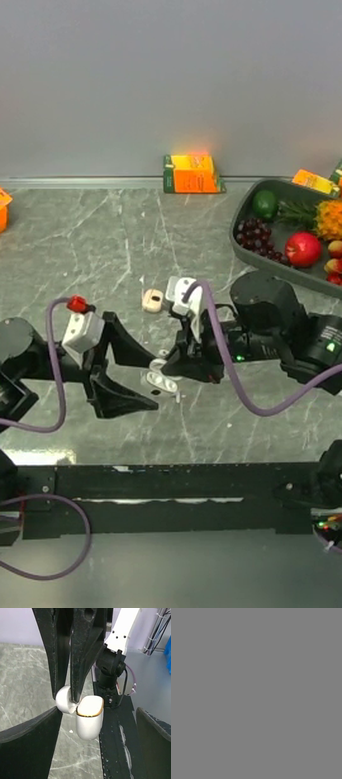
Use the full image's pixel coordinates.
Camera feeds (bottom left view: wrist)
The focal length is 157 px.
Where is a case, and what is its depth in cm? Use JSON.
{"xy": [90, 722], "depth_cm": 12.7}
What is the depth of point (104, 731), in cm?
42.9
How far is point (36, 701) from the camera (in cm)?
46.4
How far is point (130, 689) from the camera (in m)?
0.57
